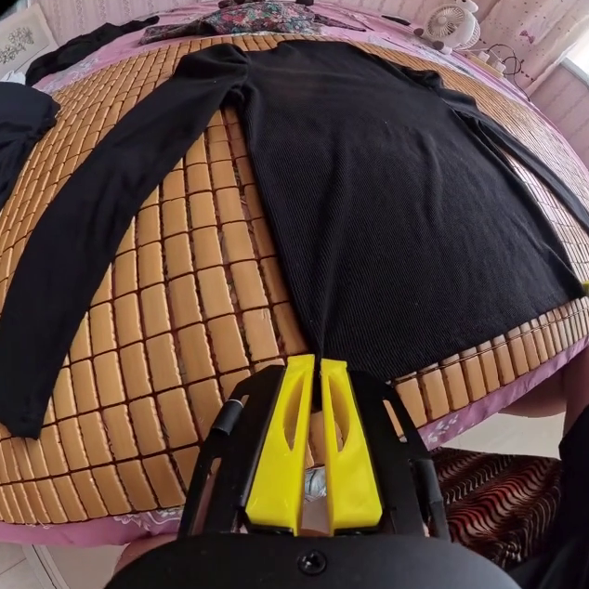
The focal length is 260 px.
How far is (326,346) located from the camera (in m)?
0.18

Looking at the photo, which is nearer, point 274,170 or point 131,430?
point 131,430

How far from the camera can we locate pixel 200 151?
24.8 centimetres

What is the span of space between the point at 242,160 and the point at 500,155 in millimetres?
422

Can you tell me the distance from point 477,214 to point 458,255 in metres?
0.09

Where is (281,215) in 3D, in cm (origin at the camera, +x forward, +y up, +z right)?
(21.6, 6.5, -1.2)

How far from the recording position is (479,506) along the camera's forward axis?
0.755 feet

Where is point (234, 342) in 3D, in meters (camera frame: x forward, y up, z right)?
(0.174, -0.031, -0.041)

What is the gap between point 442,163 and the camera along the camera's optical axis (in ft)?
0.95

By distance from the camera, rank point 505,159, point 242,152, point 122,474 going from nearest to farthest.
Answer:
point 122,474 → point 242,152 → point 505,159

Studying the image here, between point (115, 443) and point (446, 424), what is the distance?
271mm

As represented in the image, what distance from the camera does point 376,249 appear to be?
0.21m

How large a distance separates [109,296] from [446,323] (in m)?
0.28

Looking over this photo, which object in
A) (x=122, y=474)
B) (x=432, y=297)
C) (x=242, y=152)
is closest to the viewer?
(x=122, y=474)

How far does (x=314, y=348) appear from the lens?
0.579 ft

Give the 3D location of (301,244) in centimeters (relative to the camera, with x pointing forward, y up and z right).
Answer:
(20.8, 3.9, 0.5)

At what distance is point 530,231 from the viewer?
0.910 ft

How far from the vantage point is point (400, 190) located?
0.821 feet

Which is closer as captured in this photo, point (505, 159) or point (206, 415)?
point (206, 415)

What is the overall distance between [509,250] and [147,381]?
387mm

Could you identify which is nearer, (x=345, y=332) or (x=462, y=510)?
(x=345, y=332)

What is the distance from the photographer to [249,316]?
183mm

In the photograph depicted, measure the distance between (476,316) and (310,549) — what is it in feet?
0.78
